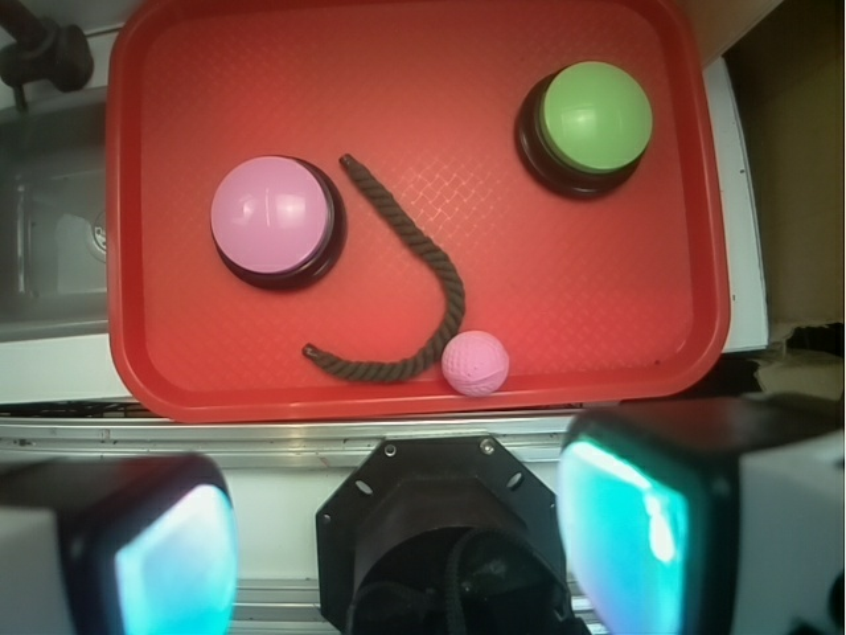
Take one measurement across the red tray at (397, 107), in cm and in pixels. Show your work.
Real size ≈ 41.1 cm
Opposite edges: (107, 212), (719, 202)
Size in the image = √((719 − 107)² + (212 − 202)²) = 612 px
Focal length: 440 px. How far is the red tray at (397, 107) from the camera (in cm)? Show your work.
Distance = focal length × real size ÷ size in the image = 440 × 41.1 ÷ 612 = 29.5 cm
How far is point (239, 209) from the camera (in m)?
0.256
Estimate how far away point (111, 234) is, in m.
0.280
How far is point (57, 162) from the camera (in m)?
0.297
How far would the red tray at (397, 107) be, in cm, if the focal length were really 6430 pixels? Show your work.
Distance = focal length × real size ÷ size in the image = 6430 × 41.1 ÷ 612 = 431.8 cm
